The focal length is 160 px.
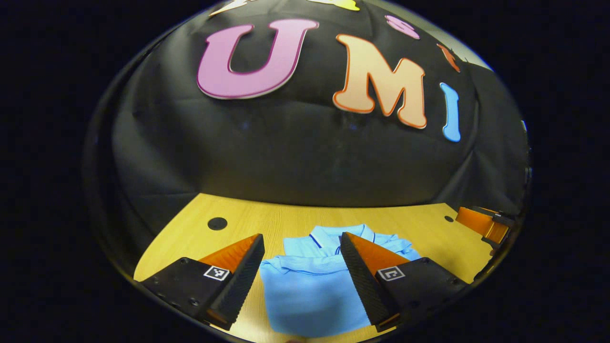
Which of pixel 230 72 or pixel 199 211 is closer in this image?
pixel 230 72

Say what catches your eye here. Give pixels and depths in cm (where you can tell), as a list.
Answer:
- desk (281, 223): 36.7 cm
- shirt (312, 290)

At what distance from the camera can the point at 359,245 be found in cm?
11.3

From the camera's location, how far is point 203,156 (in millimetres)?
353

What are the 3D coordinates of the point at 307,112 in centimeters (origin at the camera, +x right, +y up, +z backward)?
(0.7, 16.0, -32.5)

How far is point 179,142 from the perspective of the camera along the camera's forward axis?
321 mm

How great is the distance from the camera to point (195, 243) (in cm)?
23.9

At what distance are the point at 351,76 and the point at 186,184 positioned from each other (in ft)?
1.963

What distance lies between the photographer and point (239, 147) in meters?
0.352

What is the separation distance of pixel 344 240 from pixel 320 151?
27.3 centimetres

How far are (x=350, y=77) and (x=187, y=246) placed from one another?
1.906 feet

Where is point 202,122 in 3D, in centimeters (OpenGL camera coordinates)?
(-26.2, 15.0, -30.7)

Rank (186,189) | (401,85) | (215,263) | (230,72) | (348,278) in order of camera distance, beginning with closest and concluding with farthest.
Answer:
(215,263)
(348,278)
(230,72)
(401,85)
(186,189)

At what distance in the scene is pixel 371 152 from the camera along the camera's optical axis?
0.382m

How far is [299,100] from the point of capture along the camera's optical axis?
310mm

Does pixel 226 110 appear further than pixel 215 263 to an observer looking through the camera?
Yes

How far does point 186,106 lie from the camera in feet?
0.907

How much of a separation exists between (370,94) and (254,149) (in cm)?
33.3
